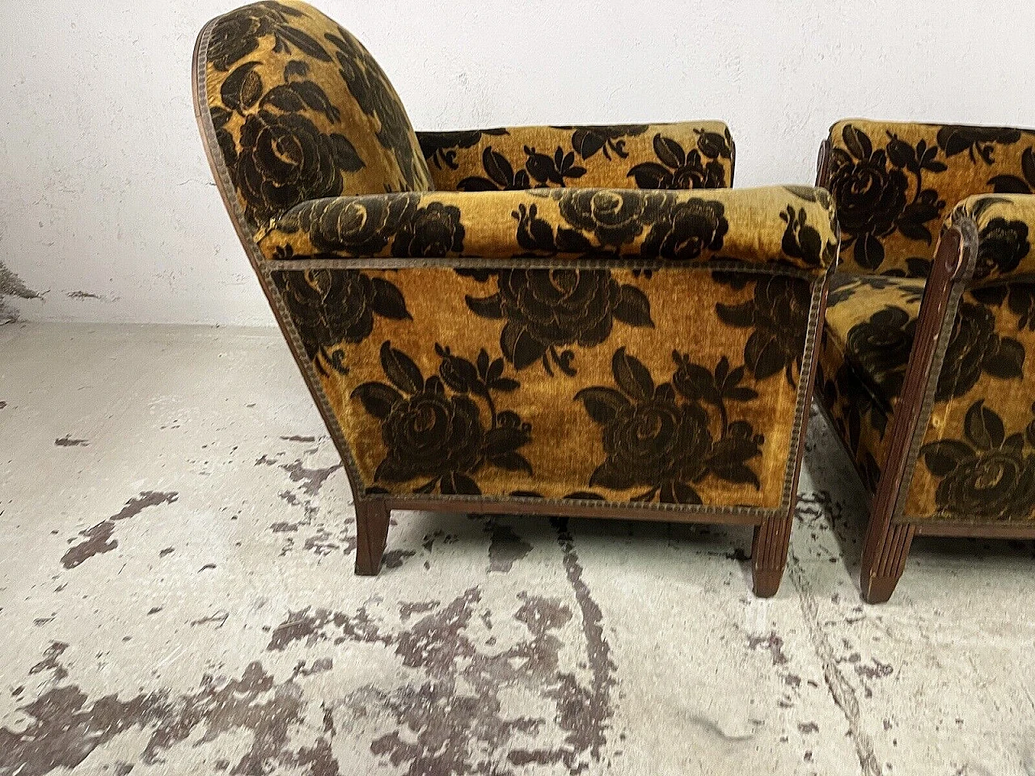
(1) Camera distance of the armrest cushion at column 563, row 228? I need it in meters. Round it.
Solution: Maybe 1.1 m.
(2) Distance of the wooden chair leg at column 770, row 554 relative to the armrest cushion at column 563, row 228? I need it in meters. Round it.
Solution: Approximately 0.5 m.
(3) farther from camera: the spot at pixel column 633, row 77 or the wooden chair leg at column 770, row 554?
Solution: The spot at pixel column 633, row 77 is farther.
